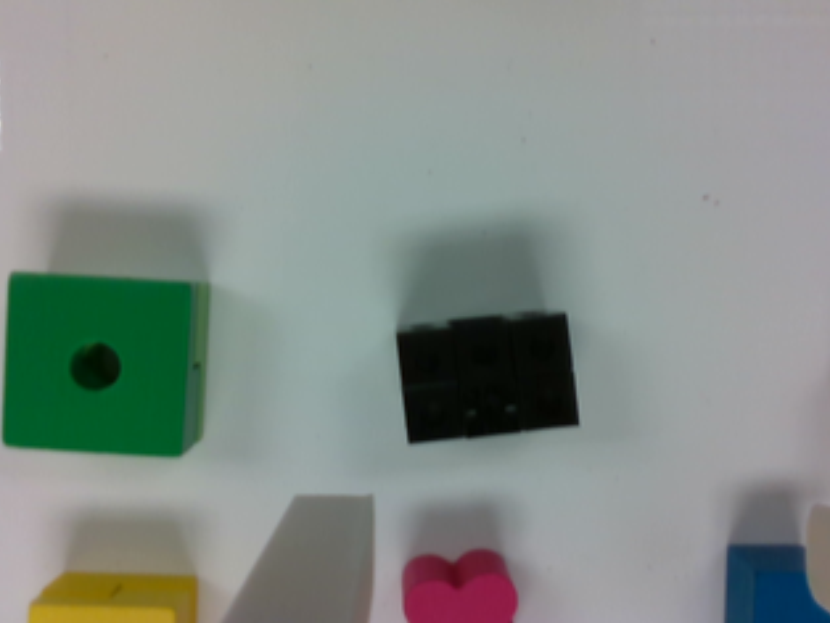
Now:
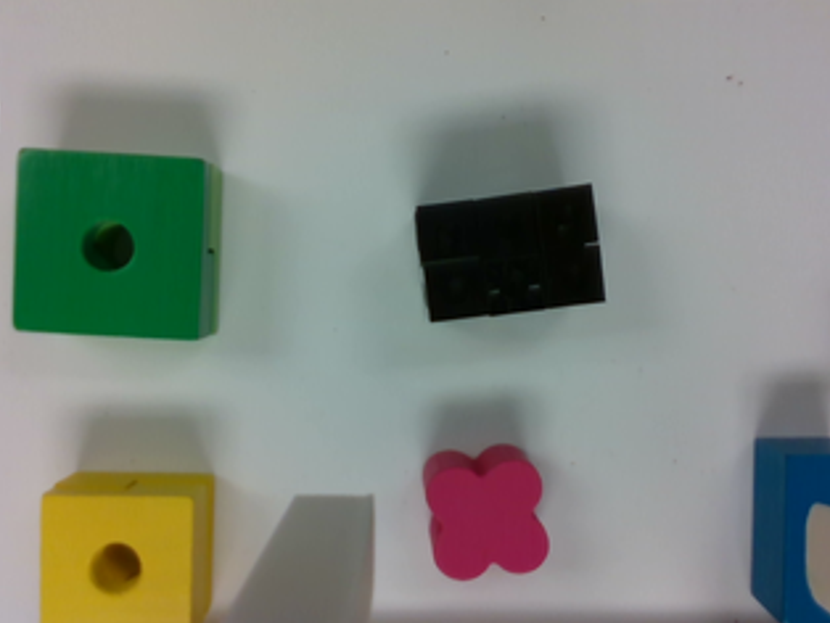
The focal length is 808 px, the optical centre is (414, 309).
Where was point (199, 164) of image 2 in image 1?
[186, 288]
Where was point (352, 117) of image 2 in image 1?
[337, 231]
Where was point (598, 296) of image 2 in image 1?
[572, 420]
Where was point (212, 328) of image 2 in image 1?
[197, 437]
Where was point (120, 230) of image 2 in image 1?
[108, 343]
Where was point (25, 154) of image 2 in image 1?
[15, 277]
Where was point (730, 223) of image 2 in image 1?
[704, 336]
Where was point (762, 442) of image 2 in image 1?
[734, 549]
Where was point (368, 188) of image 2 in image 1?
[352, 299]
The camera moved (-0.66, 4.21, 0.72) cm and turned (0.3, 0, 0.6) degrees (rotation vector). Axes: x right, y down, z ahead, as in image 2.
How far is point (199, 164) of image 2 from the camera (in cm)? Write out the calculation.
In image 1: (186, 288)
Lens distortion: small
With the camera's turn undone = (186, 288) rotated by (-0.3, 0, -0.6) degrees = (186, 295)
Shift in y = 295 - 164 = 131 px
Pixels from centre = 295 - 309 = -14 px
Depth = (focal length × move down - pixels from centre × move ahead) / shift = (808 × 4.21 - (-14) × 0.72) / 131 = (3401.68 - (-10.08)) / 131 = 3411.76 / 131 = 26.0 cm
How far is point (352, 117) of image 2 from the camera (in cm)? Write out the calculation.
In image 1: (337, 231)
Lens distortion: small
With the camera's turn undone = (337, 231) rotated by (-0.3, 0, -0.6) degrees = (336, 236)
Shift in y = 236 - 117 = 119 px
Pixels from centre = 236 - 309 = -73 px
Depth = (focal length × move down - pixels from centre × move ahead) / shift = (808 × 4.21 - (-73) × 0.72) / 119 = (3401.68 - (-52.56)) / 119 = 3454.24 / 119 = 29.0 cm
